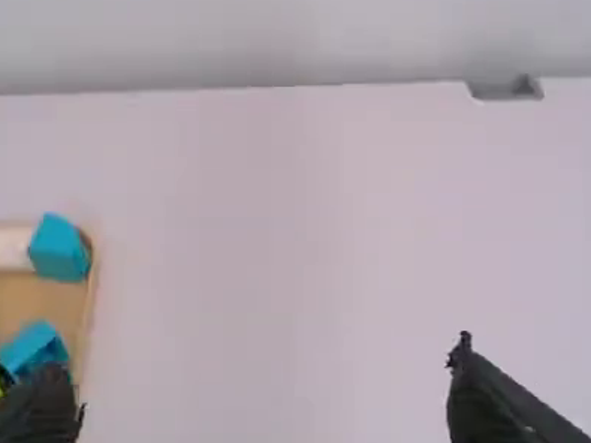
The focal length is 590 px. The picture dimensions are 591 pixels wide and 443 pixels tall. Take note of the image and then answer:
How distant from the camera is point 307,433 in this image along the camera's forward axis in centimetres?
33.3

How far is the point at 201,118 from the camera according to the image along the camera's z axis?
499 mm

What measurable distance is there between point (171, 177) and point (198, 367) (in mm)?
161

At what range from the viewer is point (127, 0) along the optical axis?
0.48 metres

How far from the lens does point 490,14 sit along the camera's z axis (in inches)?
20.64

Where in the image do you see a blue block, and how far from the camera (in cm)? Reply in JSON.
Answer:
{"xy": [33, 350], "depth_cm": 31.9}

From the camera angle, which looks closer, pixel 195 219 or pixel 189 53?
pixel 195 219

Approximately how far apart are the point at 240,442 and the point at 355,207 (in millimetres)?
189

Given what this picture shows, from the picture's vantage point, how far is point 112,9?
1.585 ft

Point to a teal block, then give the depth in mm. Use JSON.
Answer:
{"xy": [60, 247], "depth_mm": 364}

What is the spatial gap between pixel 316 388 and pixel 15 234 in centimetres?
22.4

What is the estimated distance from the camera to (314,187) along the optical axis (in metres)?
0.45

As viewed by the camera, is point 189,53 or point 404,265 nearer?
point 404,265

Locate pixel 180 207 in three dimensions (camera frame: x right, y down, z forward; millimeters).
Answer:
(-86, -11, 433)

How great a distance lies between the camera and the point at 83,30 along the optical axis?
0.49m

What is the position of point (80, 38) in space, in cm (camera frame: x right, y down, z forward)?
(-19.3, -16.4, 50.0)

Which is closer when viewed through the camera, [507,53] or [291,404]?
[291,404]

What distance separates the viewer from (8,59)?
509 millimetres

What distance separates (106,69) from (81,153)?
0.350ft
